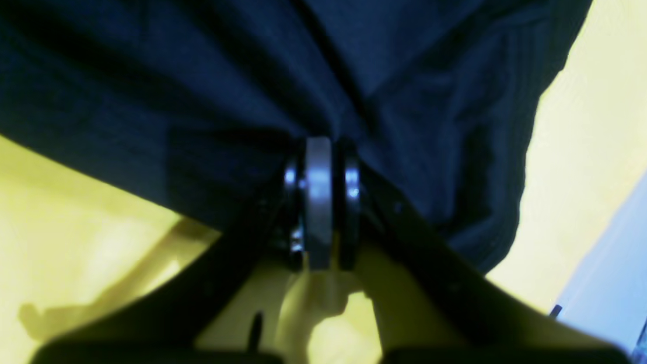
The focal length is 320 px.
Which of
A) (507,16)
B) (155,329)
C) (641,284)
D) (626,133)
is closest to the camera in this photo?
(155,329)

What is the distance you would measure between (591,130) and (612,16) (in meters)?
0.075

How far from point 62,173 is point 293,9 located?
3.77 inches

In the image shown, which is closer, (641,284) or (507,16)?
(507,16)

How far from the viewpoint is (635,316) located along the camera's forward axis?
1.241 ft

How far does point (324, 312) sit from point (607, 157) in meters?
0.251

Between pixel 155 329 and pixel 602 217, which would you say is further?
pixel 602 217

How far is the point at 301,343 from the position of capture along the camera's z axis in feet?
0.566

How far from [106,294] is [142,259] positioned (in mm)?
19

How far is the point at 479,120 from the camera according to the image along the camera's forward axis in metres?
0.161

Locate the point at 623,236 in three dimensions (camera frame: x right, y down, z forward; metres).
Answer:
(0.287, 0.052, 0.301)

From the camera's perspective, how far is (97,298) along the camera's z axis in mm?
122

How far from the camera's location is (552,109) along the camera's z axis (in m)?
0.201

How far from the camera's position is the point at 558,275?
0.878ft

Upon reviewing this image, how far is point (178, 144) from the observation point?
0.372 feet

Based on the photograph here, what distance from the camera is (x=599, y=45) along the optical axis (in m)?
0.201

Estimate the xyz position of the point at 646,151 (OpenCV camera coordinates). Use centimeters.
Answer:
(28.0, -2.7, 26.9)

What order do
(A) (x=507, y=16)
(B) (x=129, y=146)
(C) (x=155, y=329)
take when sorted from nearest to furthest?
(C) (x=155, y=329)
(B) (x=129, y=146)
(A) (x=507, y=16)

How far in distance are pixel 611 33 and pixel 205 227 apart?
10.81 inches

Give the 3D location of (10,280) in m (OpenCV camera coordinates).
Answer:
(-0.106, 0.033, 0.109)

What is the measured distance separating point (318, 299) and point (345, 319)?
0.024 metres

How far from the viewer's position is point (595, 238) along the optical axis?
277mm

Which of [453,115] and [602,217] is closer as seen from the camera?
[453,115]
